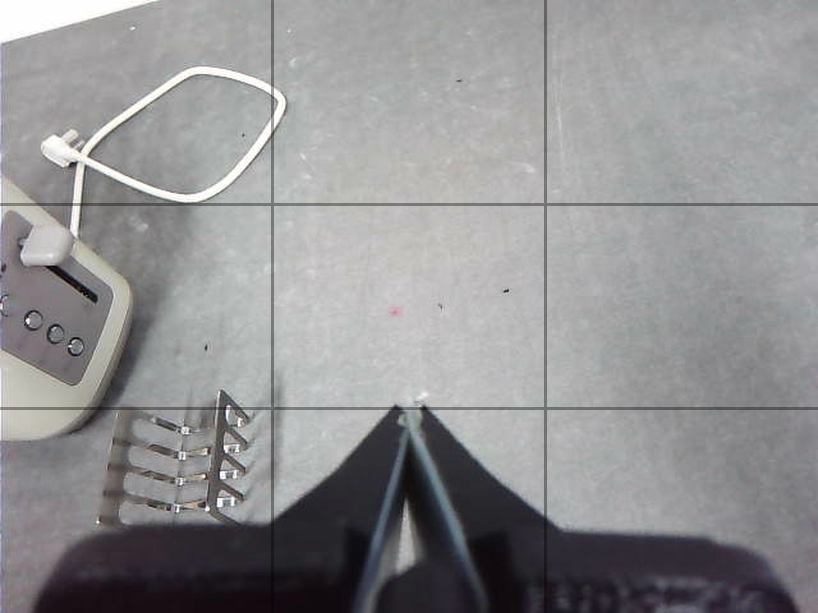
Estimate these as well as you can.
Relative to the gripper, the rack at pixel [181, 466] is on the left.
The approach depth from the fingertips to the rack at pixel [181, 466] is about 24 cm.
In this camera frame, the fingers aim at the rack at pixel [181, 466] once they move down.
